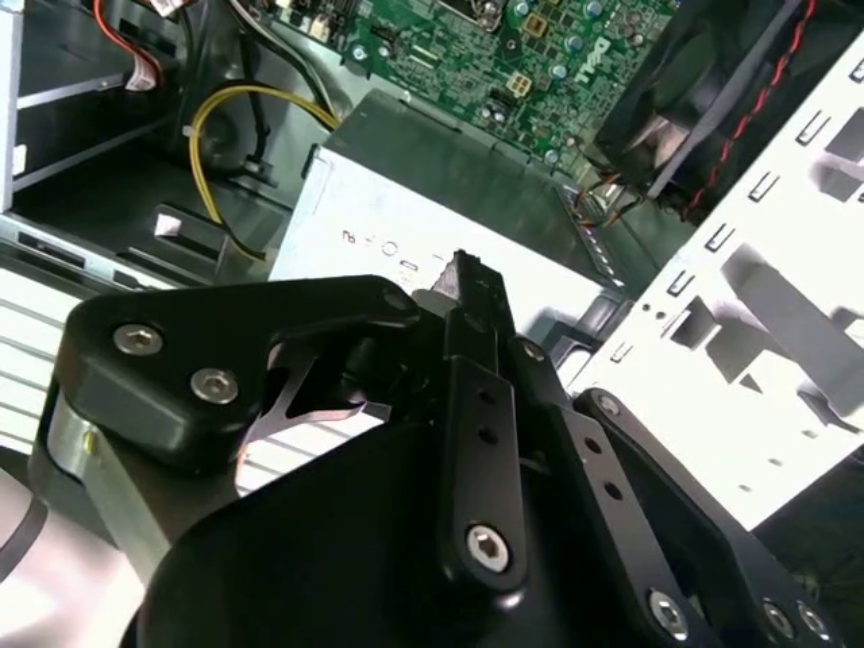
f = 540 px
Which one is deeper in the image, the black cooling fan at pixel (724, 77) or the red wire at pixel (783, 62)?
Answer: The black cooling fan
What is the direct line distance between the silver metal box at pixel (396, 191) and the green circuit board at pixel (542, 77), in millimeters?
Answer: 157 mm
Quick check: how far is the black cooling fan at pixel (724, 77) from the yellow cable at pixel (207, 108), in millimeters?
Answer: 241 mm
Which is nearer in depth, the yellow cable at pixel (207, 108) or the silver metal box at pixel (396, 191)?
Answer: The silver metal box
